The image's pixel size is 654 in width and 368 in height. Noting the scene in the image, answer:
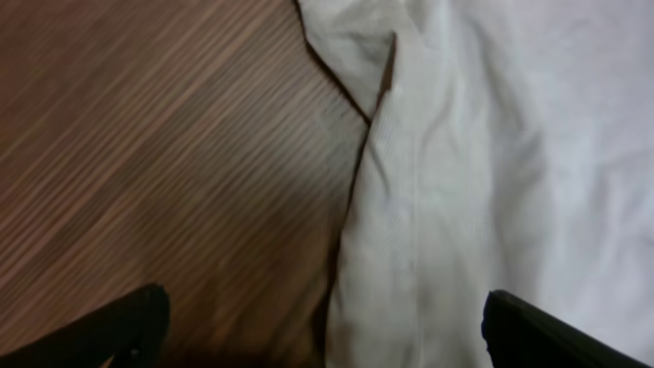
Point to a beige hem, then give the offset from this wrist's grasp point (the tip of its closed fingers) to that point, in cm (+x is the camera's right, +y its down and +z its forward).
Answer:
[409, 204], offset (4.2, -2.4, 7.3)

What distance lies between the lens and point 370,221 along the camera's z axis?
0.167m

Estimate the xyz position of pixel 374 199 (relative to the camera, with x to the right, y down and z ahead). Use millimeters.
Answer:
(23, 7, 168)

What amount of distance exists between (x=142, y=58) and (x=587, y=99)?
231mm

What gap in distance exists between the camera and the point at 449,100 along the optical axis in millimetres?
170

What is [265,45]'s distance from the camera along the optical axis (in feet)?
0.554

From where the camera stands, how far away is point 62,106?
166 millimetres

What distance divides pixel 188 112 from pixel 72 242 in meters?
0.087

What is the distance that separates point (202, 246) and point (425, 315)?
117 mm

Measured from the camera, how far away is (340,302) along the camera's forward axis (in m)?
0.166

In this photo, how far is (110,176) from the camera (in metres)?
0.165

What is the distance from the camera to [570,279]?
0.553 feet

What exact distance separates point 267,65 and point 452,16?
99 mm

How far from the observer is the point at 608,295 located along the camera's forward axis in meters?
0.169

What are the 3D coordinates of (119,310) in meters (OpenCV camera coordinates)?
(-0.047, 0.028, 0.074)
